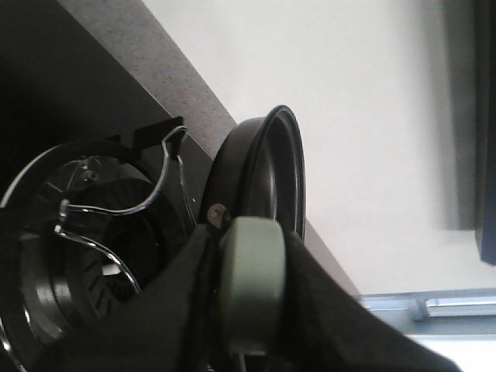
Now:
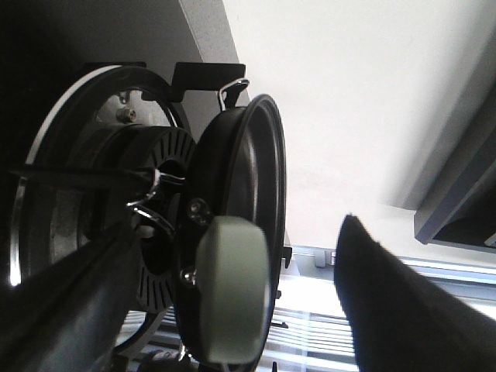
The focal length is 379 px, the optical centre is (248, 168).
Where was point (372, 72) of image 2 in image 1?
[351, 99]
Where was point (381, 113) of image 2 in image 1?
[381, 135]
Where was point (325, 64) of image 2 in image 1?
[306, 103]
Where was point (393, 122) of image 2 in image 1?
[398, 141]
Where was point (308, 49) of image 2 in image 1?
[285, 95]
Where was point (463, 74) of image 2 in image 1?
[439, 78]
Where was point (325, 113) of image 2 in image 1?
[328, 148]
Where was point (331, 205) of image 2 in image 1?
[382, 241]
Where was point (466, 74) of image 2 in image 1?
[441, 78]
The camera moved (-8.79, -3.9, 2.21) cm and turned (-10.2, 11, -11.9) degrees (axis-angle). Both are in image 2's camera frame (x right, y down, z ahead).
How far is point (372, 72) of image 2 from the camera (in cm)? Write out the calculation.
Match in image 1: (351, 99)
Lens distortion: small
Corrected for the turn = (351, 99) rotated by (10.2, -11, 11.9) degrees = (298, 46)
Parallax in x = 298 - 372 = -74 px
Pixels from centre = 298 - 248 = 50 px
Depth = (focal length * move right - pixels from centre * move ahead) / parallax = (379 * (-8.79) - 50 * 2.21) / (-74) = (-3331.41 - 110.5) / (-74) = -3441.91 / (-74) = 46.5 cm
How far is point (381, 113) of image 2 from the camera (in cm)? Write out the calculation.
Match in image 1: (381, 135)
Lens distortion: small
Corrected for the turn = (381, 135) rotated by (10.2, -11, 11.9) degrees = (317, 89)
Parallax in x = 317 - 381 = -64 px
Pixels from centre = 317 - 248 = 69 px
Depth = (focal length * move right - pixels from centre * move ahead) / parallax = (379 * (-8.79) - 69 * 2.21) / (-64) = (-3331.41 - 152.49) / (-64) = -3483.9 / (-64) = 54.4 cm
